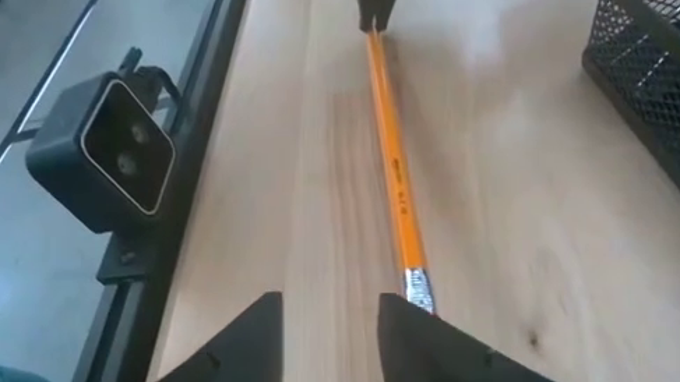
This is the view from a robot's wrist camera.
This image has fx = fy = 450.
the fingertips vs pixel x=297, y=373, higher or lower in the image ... higher
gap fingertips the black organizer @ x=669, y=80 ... 0.13 m
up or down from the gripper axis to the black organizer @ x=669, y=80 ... up
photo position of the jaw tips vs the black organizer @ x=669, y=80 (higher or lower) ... lower
